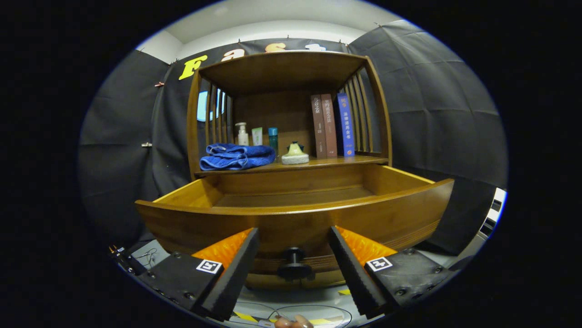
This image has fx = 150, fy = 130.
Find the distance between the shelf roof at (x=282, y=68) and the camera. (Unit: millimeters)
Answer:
390
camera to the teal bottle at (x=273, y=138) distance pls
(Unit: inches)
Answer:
23.5
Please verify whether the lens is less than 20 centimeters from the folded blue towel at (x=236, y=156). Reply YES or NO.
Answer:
NO
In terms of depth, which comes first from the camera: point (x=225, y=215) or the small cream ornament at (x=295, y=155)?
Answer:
point (x=225, y=215)
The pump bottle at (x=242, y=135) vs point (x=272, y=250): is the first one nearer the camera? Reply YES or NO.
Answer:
NO
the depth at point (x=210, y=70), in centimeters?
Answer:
31.1
